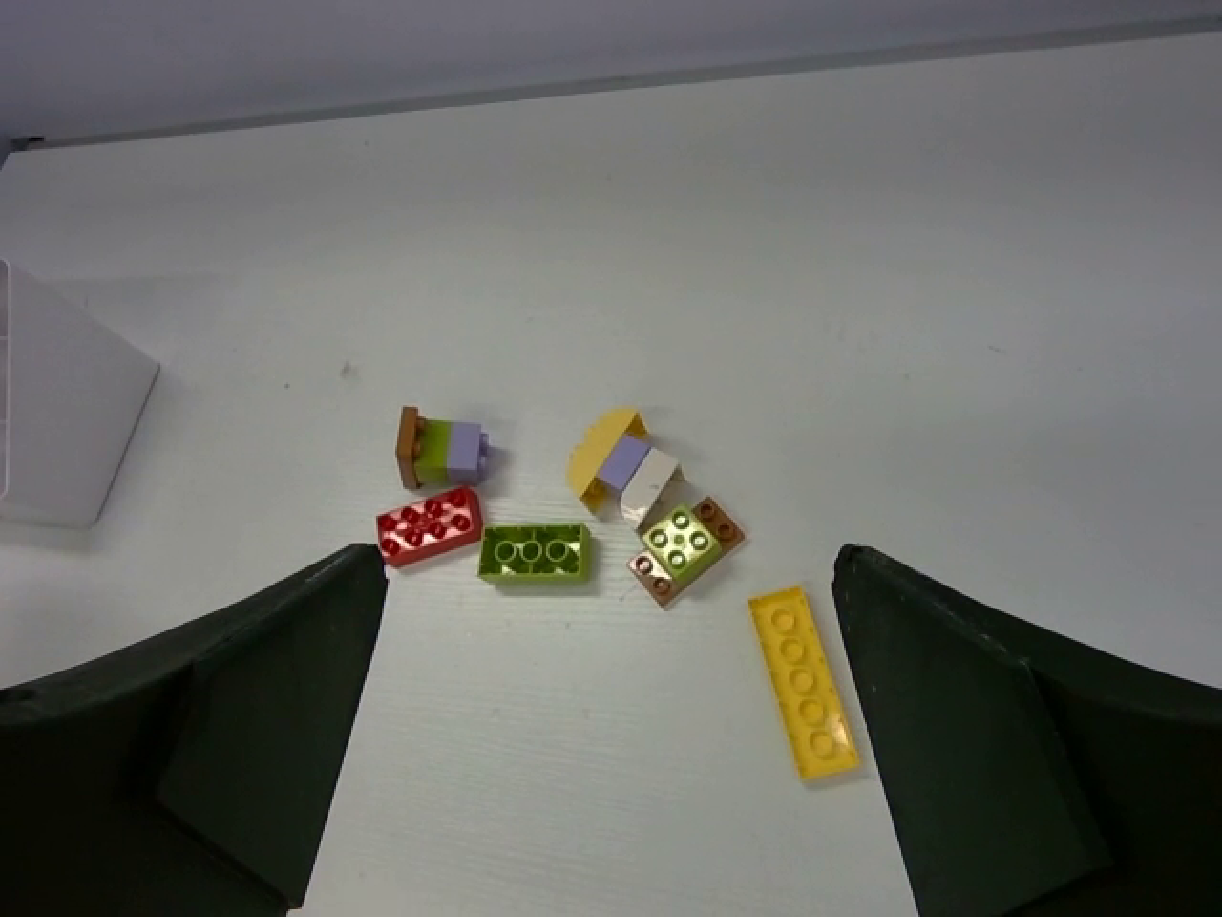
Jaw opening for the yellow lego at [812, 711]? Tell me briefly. Roughly 3.0cm.
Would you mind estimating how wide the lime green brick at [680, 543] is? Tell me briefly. I'd say 3.5cm.
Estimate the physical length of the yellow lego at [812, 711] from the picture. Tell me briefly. That's around 9.3cm.
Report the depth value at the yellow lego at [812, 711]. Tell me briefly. It's roughly 38.5cm from the lens.
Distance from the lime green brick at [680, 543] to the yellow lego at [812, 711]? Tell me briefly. Just about 11.0cm.
